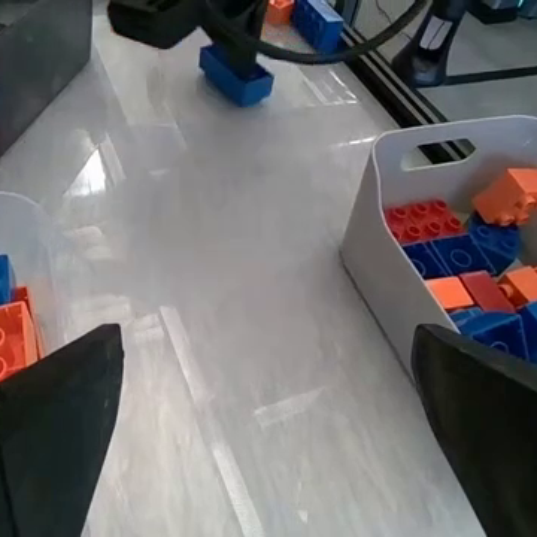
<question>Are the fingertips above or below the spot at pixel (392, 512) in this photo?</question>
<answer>above</answer>
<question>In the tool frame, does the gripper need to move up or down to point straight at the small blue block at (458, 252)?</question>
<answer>down</answer>
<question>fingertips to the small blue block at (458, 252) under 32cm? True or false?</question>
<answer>true</answer>
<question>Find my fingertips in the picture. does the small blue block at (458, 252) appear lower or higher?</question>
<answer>higher</answer>
